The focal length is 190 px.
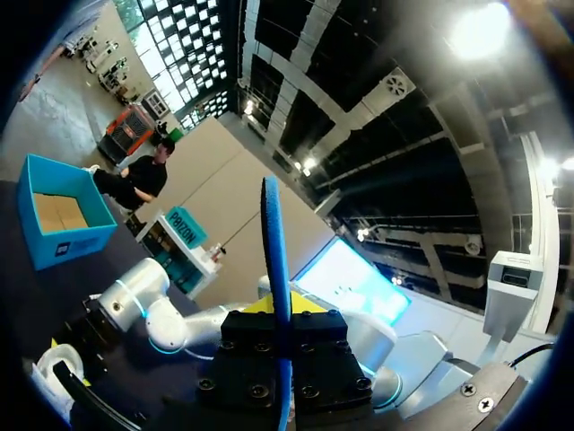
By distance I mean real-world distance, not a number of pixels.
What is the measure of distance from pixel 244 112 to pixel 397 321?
8.302 m

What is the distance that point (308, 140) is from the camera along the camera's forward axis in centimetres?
594.0

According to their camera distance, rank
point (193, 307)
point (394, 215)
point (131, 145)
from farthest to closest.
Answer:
1. point (394, 215)
2. point (131, 145)
3. point (193, 307)

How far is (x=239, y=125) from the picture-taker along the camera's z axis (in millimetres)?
7377

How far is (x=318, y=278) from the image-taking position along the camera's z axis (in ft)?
5.938

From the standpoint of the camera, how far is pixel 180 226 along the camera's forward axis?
151.9cm

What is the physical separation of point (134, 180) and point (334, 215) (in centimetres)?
733.5

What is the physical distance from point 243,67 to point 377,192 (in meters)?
6.389

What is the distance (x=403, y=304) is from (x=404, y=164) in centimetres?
401.7

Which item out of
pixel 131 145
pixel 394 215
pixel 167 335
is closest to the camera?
pixel 167 335

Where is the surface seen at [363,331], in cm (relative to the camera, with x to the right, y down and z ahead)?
(13.1, 18.6, 25.8)

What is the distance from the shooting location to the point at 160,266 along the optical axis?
1.208 feet

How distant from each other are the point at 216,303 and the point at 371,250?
23.519 feet

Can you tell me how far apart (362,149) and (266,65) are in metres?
3.975

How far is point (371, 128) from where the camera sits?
410.1 centimetres

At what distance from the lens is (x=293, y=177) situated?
7.935 meters

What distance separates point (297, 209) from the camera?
2.174 m

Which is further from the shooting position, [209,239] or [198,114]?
[198,114]

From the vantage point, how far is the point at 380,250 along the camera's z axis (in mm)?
7137

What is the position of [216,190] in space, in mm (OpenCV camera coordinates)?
(-827, -353, 2163)

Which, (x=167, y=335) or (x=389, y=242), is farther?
(x=389, y=242)

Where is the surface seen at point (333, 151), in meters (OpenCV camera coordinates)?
(1.515, -2.178, 5.603)

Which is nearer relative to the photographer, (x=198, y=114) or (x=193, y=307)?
(x=193, y=307)
